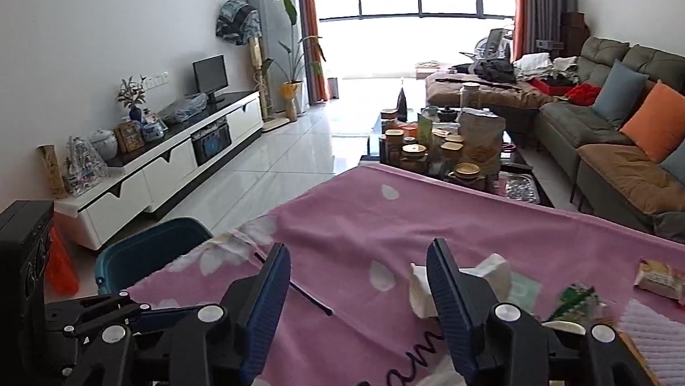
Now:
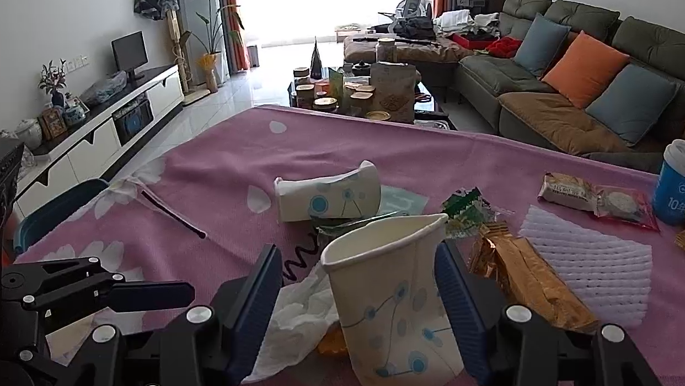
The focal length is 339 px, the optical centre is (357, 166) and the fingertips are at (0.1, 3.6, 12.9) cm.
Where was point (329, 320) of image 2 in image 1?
out of view
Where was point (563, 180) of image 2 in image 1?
[656, 268]
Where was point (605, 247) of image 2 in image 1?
out of view
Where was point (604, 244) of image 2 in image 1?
out of view
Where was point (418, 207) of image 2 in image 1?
[533, 295]
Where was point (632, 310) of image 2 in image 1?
out of view
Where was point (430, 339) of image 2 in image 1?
out of view
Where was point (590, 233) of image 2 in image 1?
[676, 326]
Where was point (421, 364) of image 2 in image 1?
out of view
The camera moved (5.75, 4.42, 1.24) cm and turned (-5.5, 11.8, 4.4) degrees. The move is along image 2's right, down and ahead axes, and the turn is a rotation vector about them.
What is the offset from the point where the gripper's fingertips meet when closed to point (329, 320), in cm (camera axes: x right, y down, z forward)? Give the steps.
Match in image 1: out of view, so can't triangulate
Depth by eye ≈ 17.6 cm
Right of the camera ≈ -1.6 cm
Down from the camera ≈ 8.6 cm
Offset = (right, down, depth) − fingertips = (-1.6, 8.6, 17.6) − (0.1, 3.6, 12.9) = (-1.7, 5.0, 4.7) cm
If I closed now, would that point be between the fingertips? no
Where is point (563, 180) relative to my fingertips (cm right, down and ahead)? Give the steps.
Match in image 1: (656, 268)
Lens distortion: too large to triangulate
Depth by eye ≈ 29.3 cm
Right of the camera ≈ 20.6 cm
Down from the camera ≈ 1.4 cm
Offset = (right, down, depth) − fingertips = (20.6, 1.4, 29.3) − (0.1, 3.6, 12.9) = (20.5, -2.2, 16.4) cm
If I closed now, would that point be between the fingertips? no
